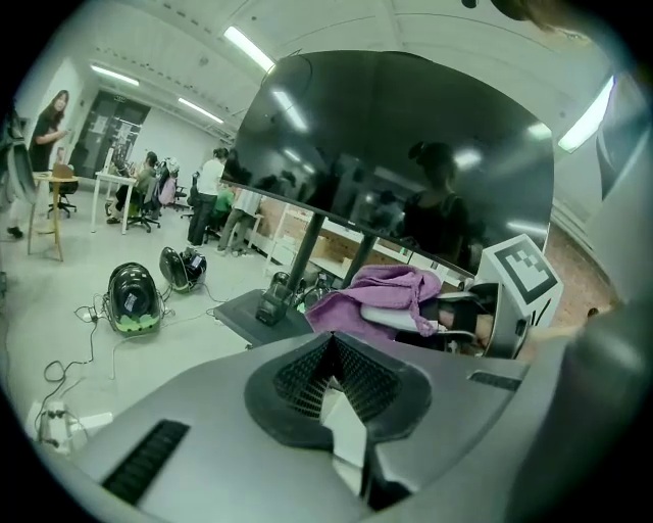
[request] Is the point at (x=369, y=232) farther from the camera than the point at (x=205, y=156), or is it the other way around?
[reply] The point at (x=205, y=156) is deeper.
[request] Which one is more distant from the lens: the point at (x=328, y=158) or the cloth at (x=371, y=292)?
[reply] I think the point at (x=328, y=158).
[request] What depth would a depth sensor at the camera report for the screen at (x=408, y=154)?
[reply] Around 35.9 cm.
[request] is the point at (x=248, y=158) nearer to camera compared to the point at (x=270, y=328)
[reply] no
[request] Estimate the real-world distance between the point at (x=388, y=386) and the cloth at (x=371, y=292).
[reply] Roughly 9.1 cm.
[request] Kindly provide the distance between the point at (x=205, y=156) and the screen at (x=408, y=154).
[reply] Straight line: 585.4 cm.
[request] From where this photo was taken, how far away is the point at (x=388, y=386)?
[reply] 5.7 cm, roughly.
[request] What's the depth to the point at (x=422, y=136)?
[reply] The depth is 33.6 cm.
